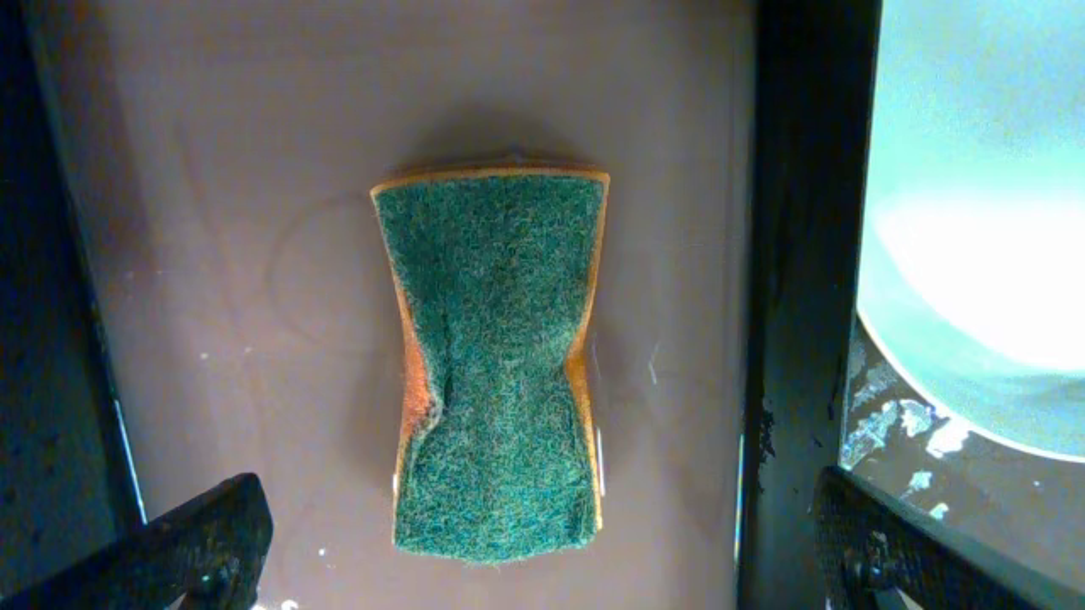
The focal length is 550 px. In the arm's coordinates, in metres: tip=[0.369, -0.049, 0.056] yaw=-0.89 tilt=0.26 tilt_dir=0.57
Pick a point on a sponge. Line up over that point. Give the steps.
Sponge: pixel (494, 366)
Spot straight below the gripper: (535, 420)
Gap right in the image ~ -0.010 m
Gap up in the image ~ 0.013 m
Image right, in the arm's axes = (cos(yaw), sin(yaw)) = (cos(-0.89), sin(-0.89)) = (0.629, -0.777)
Image up, in the arm's axes = (-sin(yaw), cos(yaw)) = (0.777, 0.629)
Move = gap right * image right + gap up * image up = -0.010 * (0.629, -0.777) + 0.013 * (0.777, 0.629) = (0.004, 0.016) m
Goal = tip + move = (0.369, -0.049) + (0.004, 0.016) = (0.373, -0.033) m
Distance to move = sqrt(0.004**2 + 0.016**2) = 0.016 m
Already lined up (within 0.02 m)? 0.016 < 0.02, so yes
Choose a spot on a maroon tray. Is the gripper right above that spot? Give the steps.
Maroon tray: pixel (221, 255)
Spot straight below the gripper: (535, 420)
Gap right in the image ~ -0.082 m
Gap up in the image ~ 0.035 m
Image right, in the arm's axes = (cos(yaw), sin(yaw)) = (cos(-0.89), sin(-0.89)) = (0.629, -0.777)
Image up, in the arm's axes = (-sin(yaw), cos(yaw)) = (0.777, 0.629)
Move = gap right * image right + gap up * image up = -0.082 * (0.629, -0.777) + 0.035 * (0.777, 0.629) = (-0.024, 0.086) m
Goal = tip + move = (0.369, -0.049) + (-0.024, 0.086) = (0.345, 0.037) m
Distance to move = sqrt((-0.024)**2 + 0.086**2) = 0.089 m
Lined up (within 0.02 m)? 0.089 >= 0.02, so no
